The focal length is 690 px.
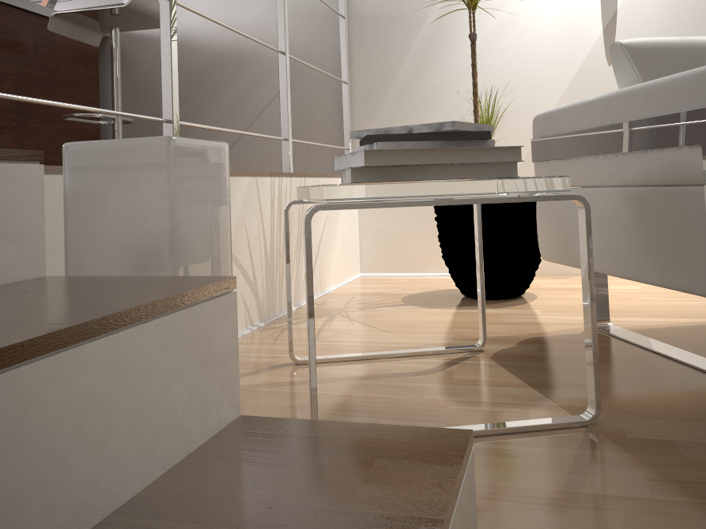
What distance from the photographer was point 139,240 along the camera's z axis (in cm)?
101

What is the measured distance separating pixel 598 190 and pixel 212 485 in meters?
1.16

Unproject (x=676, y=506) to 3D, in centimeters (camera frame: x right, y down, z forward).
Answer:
(38, 28, 88)

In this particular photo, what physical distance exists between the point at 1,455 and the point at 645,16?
2.85m

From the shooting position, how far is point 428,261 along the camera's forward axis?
3042mm

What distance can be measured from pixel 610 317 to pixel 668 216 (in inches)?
31.4

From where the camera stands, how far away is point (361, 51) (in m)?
3.01

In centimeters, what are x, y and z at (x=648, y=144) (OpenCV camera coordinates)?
(55, -22, 129)

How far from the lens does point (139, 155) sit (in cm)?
99

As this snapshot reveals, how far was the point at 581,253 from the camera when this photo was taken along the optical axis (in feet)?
3.77

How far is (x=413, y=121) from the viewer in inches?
118

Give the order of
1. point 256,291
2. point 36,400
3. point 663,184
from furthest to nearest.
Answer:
1. point 256,291
2. point 663,184
3. point 36,400

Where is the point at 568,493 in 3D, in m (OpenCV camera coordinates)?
(0.27, 0.28, 0.92)

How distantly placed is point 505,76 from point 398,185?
6.53 feet

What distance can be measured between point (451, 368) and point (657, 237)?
50 centimetres

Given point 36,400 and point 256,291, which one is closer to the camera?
point 36,400

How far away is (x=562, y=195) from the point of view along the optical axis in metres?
1.11

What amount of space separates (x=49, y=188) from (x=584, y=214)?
0.91 meters

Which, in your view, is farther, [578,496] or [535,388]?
[535,388]

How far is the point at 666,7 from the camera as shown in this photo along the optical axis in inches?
104

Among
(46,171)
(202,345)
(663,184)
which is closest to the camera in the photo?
(202,345)

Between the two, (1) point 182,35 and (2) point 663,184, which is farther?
(1) point 182,35

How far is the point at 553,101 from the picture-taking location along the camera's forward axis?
2.82 metres
